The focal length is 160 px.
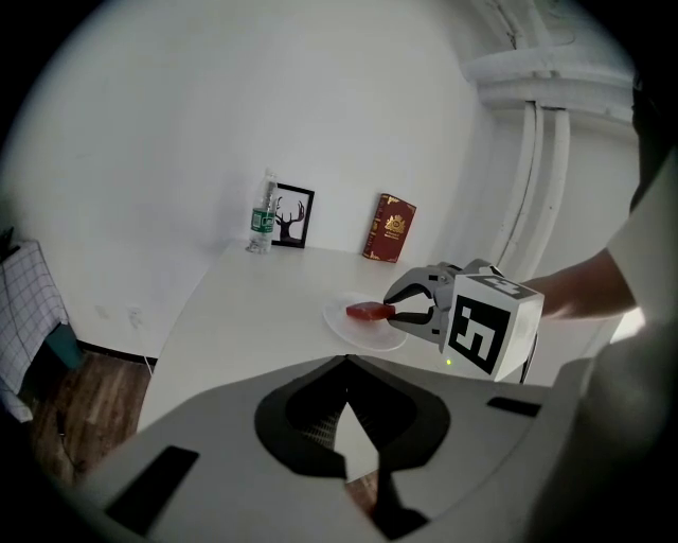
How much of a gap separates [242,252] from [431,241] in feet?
3.00

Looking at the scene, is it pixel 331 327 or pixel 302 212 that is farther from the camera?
pixel 302 212

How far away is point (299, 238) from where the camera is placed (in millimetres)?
548

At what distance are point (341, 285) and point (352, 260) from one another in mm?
218

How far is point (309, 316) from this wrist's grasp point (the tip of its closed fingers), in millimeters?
168

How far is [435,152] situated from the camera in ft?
1.93

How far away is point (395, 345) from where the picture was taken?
243 millimetres

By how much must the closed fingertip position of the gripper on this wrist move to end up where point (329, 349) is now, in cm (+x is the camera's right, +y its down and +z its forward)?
(-2.3, 5.6, 10.3)

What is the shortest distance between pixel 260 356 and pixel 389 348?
0.19 metres

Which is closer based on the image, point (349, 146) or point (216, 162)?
point (216, 162)

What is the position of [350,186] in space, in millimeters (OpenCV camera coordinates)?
(35, -320, 547)

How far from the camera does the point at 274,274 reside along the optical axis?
1.166ft

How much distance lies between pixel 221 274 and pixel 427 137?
3.043 ft

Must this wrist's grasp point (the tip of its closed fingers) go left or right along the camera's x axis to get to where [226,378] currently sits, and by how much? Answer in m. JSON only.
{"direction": "left", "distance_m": 0.130}

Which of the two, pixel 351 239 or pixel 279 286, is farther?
pixel 351 239

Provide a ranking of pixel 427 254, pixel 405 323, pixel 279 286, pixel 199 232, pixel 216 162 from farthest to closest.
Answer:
1. pixel 427 254
2. pixel 199 232
3. pixel 216 162
4. pixel 279 286
5. pixel 405 323

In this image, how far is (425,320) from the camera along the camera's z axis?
189mm

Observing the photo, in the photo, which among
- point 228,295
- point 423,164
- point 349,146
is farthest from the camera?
point 423,164

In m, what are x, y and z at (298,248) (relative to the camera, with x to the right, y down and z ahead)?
(-0.150, -0.085, 0.552)

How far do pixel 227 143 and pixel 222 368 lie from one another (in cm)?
57.0

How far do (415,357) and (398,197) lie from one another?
636 millimetres

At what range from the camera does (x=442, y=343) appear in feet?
0.51

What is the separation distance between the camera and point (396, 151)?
0.54 m

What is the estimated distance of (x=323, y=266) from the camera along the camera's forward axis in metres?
0.47

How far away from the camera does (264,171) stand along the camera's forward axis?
422 mm

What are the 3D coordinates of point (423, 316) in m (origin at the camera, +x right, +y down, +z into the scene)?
(0.114, 0.061, 0.201)

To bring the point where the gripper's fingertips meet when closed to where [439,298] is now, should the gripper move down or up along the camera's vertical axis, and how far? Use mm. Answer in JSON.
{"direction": "up", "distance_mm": 28}
